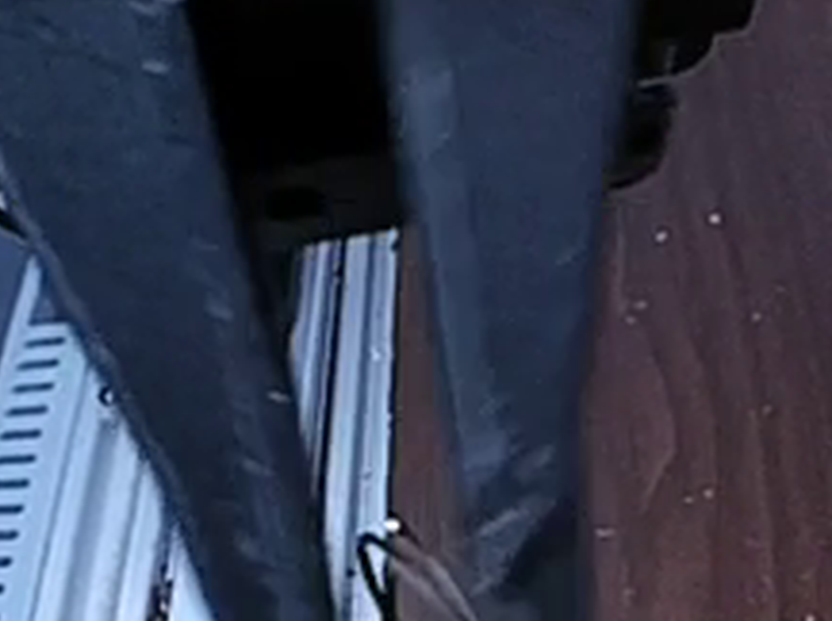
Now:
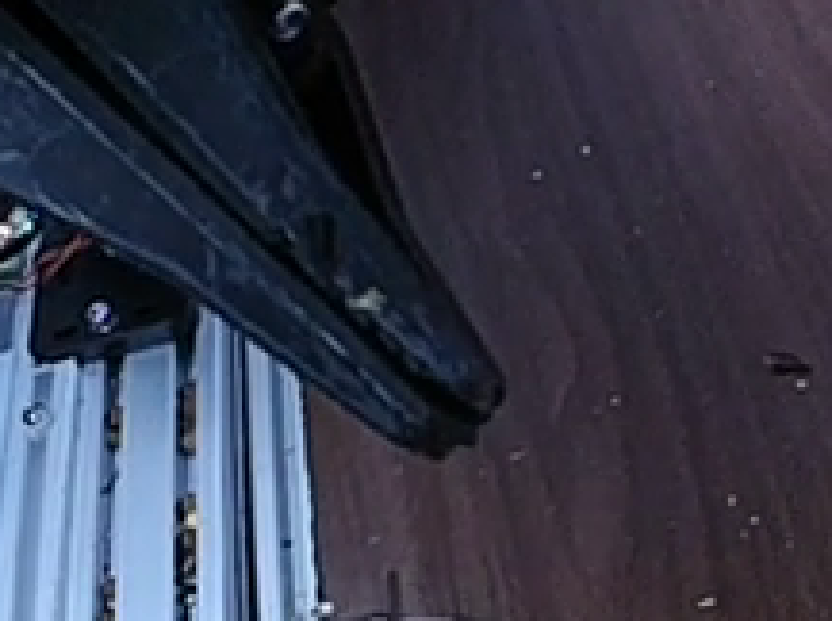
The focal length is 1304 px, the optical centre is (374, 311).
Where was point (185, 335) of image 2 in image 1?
[278, 338]
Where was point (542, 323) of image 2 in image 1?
[646, 397]
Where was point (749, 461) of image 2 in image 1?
out of view
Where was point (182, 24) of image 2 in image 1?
moved
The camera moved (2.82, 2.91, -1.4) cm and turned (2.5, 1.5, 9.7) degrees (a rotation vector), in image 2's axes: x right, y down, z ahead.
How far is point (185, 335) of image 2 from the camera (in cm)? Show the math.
Match in image 1: (278, 338)
Lens distortion: small
Without the rotation = (278, 338) rotated by (-2.5, -1.5, -9.7) degrees = (254, 414)
Shift in y = 414 − 335 = 79 px
Pixels from centre = 414 − 311 = 103 px
Depth = (focal length × move down − pixels from centre × move ahead) ÷ shift = (1304 × 2.91 − 103 × (-1.4)) ÷ 79 = (3794.64 − (-144.2)) ÷ 79 = 3938.84 ÷ 79 = 49.9 cm
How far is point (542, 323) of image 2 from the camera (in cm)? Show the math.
Match in image 1: (646, 397)
Lens distortion: small
Without the rotation = (646, 397) rotated by (-2.5, -1.5, -9.7) degrees = (627, 409)
Shift in y = 409 − 323 = 86 px
Pixels from centre = 409 − 311 = 98 px
Depth = (focal length × move down − pixels from centre × move ahead) ÷ shift = (1304 × 2.91 − 98 × (-1.4)) ÷ 86 = (3794.64 − (-137.2)) ÷ 86 = 3931.84 ÷ 86 = 45.7 cm
